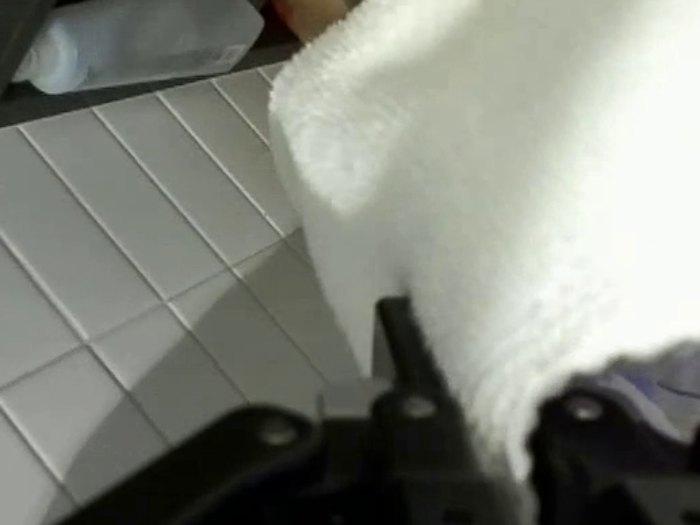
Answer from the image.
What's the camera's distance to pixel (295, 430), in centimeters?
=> 12.0 cm
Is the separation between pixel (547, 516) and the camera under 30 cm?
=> Yes
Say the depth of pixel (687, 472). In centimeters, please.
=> 11.9 cm
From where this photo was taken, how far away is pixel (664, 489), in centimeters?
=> 10.6 cm
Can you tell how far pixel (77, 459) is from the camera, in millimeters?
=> 503 mm
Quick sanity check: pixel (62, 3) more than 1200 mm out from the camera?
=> No
